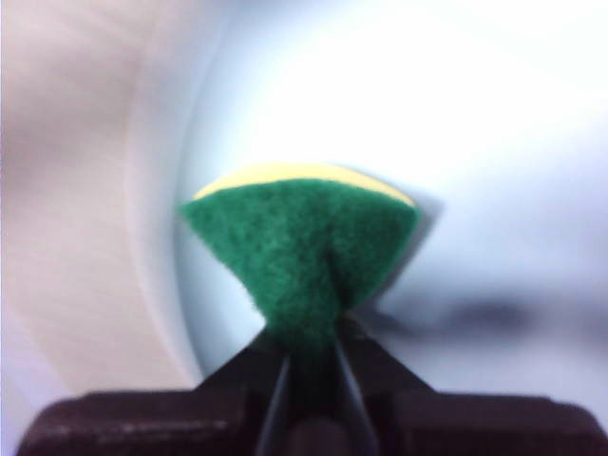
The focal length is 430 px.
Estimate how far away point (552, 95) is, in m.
0.115
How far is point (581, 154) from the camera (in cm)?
11.9
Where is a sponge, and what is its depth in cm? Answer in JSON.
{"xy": [313, 237], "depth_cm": 10.5}
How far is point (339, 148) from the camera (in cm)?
13.0
